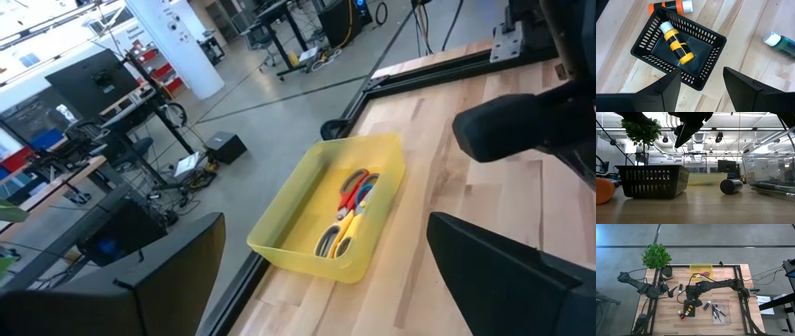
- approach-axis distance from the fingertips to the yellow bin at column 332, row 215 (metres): 0.376
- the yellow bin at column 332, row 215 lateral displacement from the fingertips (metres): right: 0.043
